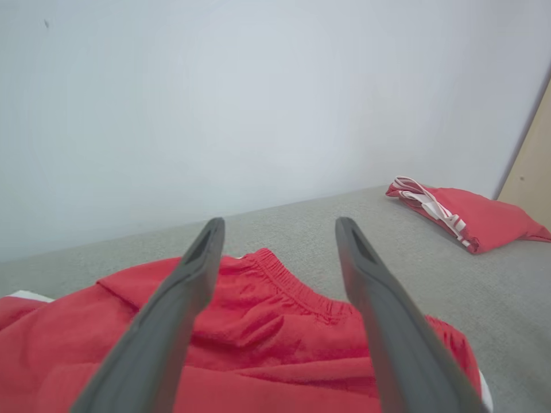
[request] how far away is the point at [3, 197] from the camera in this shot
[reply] Approx. 0.40 m.
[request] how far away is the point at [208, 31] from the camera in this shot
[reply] Approx. 0.45 m.
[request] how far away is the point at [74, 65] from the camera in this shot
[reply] Approx. 0.38 m.
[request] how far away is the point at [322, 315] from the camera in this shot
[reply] Approx. 0.21 m.
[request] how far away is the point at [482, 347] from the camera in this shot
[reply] Approx. 0.23 m.
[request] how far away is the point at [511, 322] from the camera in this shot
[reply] Approx. 0.26 m.
